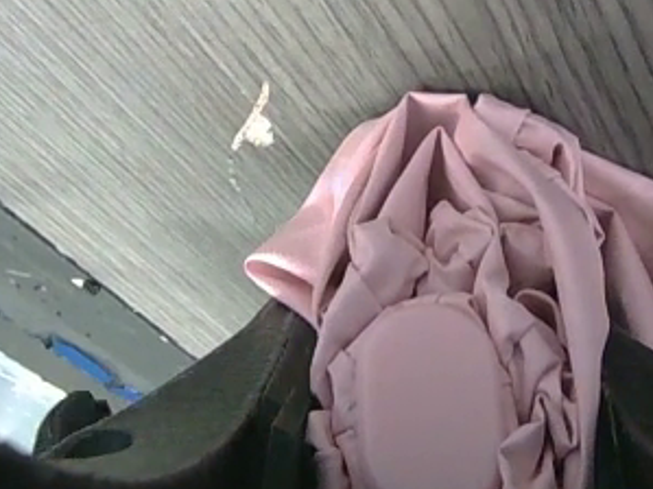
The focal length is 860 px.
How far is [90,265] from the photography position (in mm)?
232

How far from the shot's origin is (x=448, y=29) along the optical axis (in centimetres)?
10.5

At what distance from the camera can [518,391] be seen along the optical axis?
3.54 inches

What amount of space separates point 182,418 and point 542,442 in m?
0.036

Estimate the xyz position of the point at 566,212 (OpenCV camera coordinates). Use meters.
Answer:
(0.028, -0.004, 0.096)

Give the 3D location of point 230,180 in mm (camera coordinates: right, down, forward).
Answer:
(-17, -12, 163)

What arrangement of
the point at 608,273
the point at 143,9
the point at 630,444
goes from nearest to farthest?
the point at 630,444 < the point at 608,273 < the point at 143,9

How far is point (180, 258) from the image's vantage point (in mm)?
205

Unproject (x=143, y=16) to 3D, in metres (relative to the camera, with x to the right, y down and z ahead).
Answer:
(-0.027, -0.034, 0.130)

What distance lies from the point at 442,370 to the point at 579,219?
0.081 ft

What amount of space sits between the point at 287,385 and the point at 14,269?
18.1 cm

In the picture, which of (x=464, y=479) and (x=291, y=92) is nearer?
(x=464, y=479)

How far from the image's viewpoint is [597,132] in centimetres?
10.9

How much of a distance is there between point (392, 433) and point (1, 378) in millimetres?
326

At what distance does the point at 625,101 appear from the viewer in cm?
10.2

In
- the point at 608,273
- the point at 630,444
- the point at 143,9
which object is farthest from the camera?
the point at 143,9

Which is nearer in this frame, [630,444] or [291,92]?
[630,444]

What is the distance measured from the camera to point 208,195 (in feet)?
0.564

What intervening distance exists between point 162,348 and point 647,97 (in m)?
0.195

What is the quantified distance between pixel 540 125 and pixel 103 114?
87mm

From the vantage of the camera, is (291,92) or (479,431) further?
(291,92)

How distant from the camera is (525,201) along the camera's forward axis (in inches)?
3.94

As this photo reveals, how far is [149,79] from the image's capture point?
145 mm
